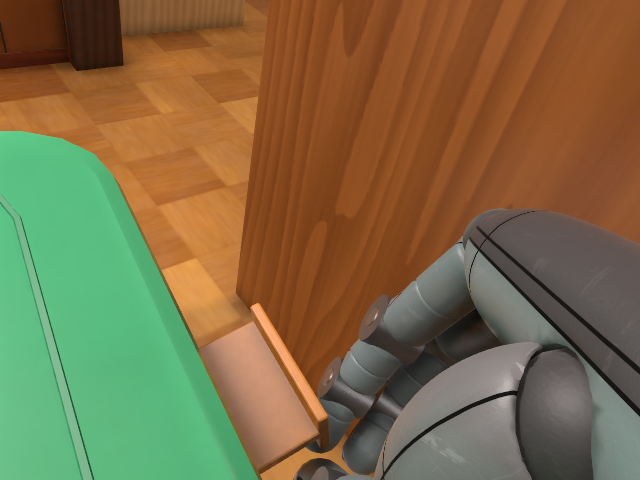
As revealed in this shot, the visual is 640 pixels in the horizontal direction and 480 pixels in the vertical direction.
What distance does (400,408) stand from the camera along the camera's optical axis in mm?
198

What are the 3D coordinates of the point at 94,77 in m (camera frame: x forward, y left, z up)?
(1.187, 0.522, 0.376)

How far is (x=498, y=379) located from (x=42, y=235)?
13.5 centimetres

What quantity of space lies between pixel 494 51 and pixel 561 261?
0.901 ft

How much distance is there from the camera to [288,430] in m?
0.166

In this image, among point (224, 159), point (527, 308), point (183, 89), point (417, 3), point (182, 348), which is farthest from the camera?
point (183, 89)

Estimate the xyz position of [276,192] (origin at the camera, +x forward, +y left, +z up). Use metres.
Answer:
(0.600, 0.051, 0.056)

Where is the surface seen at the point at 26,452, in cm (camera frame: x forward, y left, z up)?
(10.9, 6.3, -4.5)

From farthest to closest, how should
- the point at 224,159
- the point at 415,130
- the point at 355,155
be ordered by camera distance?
the point at 224,159, the point at 355,155, the point at 415,130

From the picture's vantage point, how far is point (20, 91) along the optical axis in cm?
108.9

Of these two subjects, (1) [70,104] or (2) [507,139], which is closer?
(2) [507,139]

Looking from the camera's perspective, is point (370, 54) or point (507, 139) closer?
point (507, 139)

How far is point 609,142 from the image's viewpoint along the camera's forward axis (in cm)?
29.4

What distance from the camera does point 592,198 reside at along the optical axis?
312mm

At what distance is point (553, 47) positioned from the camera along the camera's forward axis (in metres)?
0.302

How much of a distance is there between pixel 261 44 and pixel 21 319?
1.494 meters

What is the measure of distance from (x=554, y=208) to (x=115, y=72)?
1159 mm

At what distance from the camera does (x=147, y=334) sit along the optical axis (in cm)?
13.6

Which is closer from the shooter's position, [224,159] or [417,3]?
[417,3]

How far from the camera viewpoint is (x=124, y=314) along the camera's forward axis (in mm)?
140

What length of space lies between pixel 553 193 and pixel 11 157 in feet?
0.982

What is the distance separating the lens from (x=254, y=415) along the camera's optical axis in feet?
0.557

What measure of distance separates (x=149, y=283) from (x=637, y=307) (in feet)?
0.398
